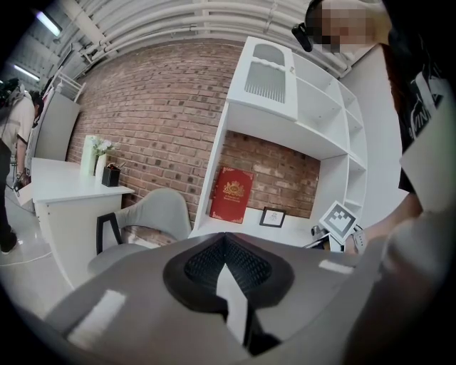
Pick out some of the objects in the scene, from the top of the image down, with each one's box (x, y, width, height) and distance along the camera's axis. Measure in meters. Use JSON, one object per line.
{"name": "red certificate folder", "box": [209, 167, 45, 57], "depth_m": 0.546}
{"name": "grey chair", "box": [88, 188, 104, 87], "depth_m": 0.615}
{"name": "white desk", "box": [190, 207, 128, 40], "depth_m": 0.576}

